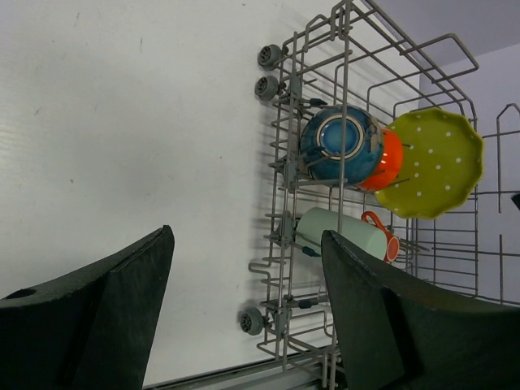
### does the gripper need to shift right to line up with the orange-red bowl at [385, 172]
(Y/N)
Y

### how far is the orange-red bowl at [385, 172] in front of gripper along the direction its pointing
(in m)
Something like 0.269 m.

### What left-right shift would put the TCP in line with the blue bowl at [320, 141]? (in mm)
From here, 85 mm right.

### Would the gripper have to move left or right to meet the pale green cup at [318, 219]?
Right!

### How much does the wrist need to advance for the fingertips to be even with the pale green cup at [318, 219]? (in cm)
17.5 cm in the pointing direction.

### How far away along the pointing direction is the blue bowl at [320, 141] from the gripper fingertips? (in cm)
24.7 cm along the approach axis.

